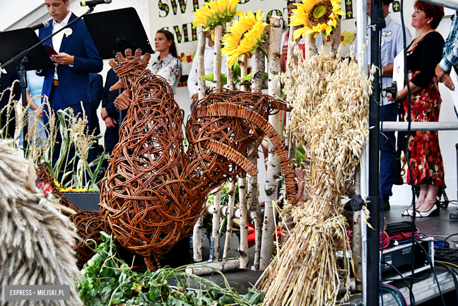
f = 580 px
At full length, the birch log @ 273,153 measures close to 4.2 ft.
